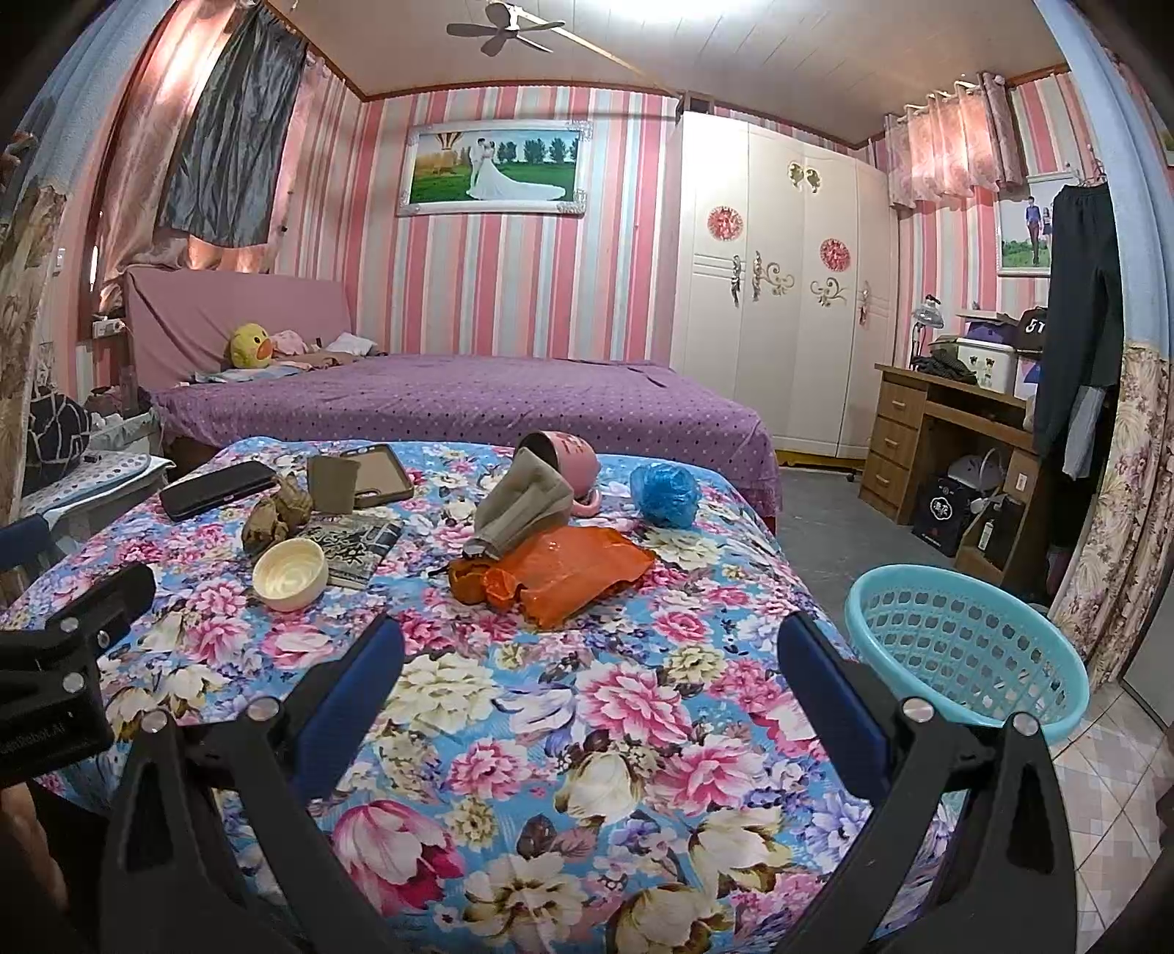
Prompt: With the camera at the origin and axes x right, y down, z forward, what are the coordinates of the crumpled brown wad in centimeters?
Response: (-26.0, 2.7, 31.2)

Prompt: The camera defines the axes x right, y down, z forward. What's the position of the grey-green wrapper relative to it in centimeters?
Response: (-4.5, 1.0, 32.0)

